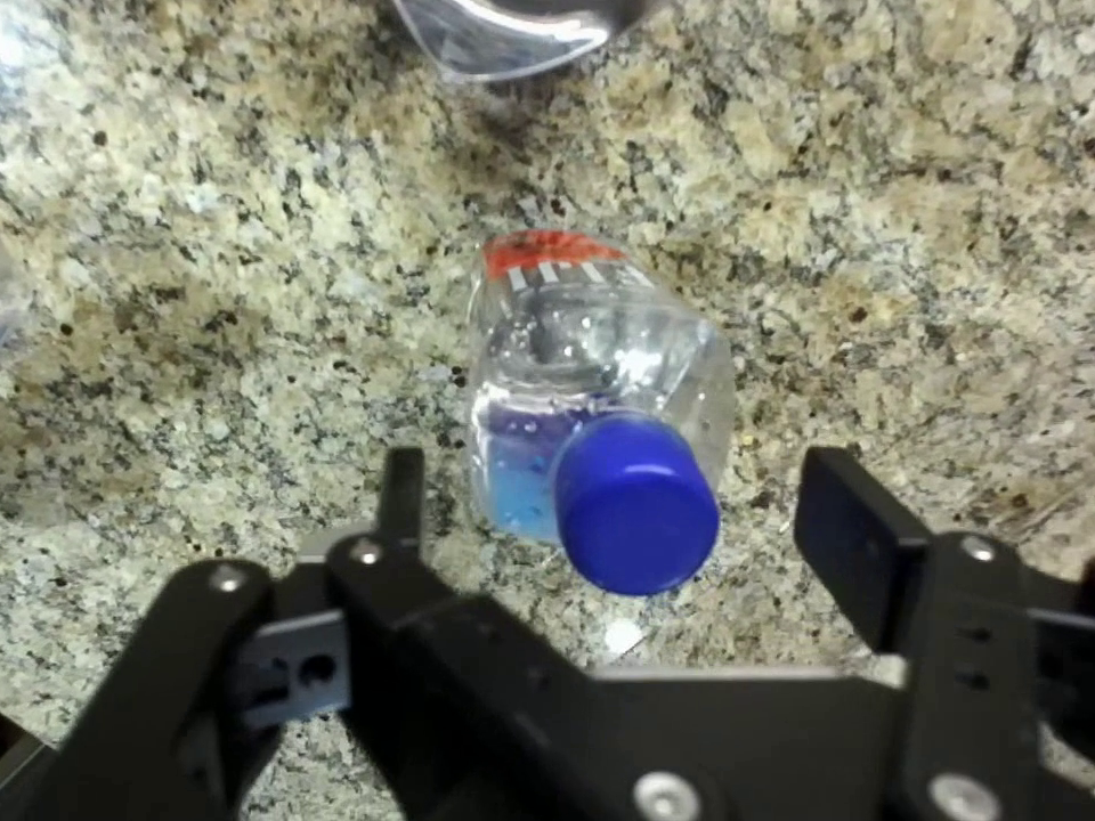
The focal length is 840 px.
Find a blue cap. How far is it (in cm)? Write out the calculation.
Location: (630, 488)
Edge pixels: (588, 423), (672, 586)
Size in pixels = √((672 - 588)² + (586 - 423)²) = 183 px
Actual size ≈ 3.5 cm
Depth = focal length · actual size / size in pixels = 840 · 3.5 / 183 = 16.1 cm
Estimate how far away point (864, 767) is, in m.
0.084
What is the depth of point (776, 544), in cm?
36.1
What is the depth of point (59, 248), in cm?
31.7
